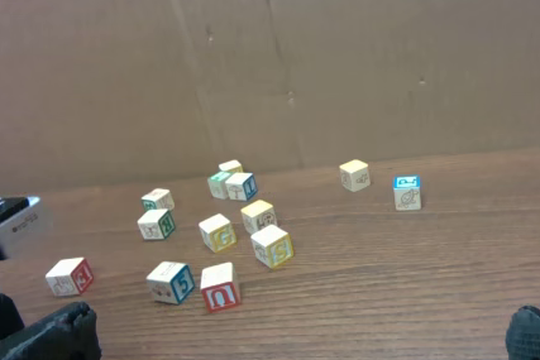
Which lateral direction decreases the gripper's distance from the blue-faced cube at (407, 182)?
(A) left
(B) right
=> (B)
Gripper fingertips to the cream cube at (272, 245), straight line: at most 30 inches?
(A) No
(B) Yes
=> (B)
Which vertical direction in the frame gets the cream cube at (272, 245) over to the blue-faced cube at (407, 182)?
(A) up
(B) down
=> (A)
